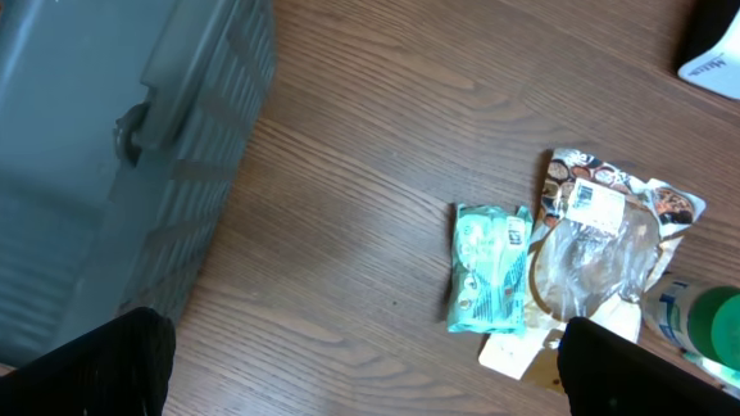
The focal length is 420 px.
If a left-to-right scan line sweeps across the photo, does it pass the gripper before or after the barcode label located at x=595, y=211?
Before.
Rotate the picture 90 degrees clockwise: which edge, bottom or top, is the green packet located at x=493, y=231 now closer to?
Bottom.
